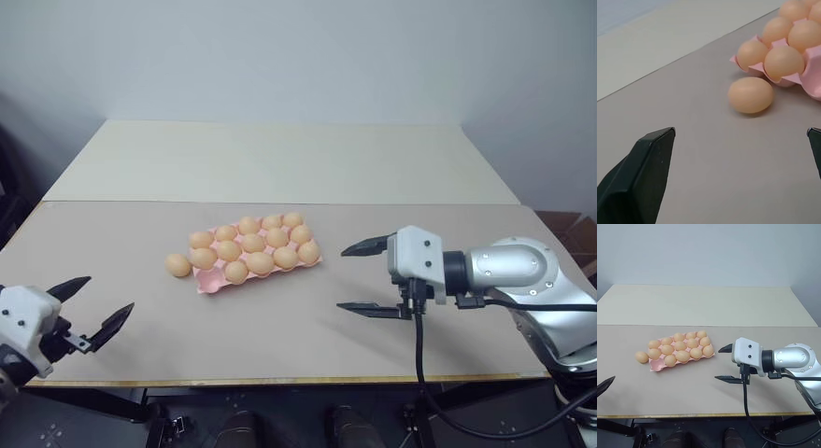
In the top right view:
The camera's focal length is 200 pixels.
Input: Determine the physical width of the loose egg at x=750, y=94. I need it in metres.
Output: Approximately 0.050 metres
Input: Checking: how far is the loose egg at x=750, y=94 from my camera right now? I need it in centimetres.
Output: Approximately 21.0 centimetres
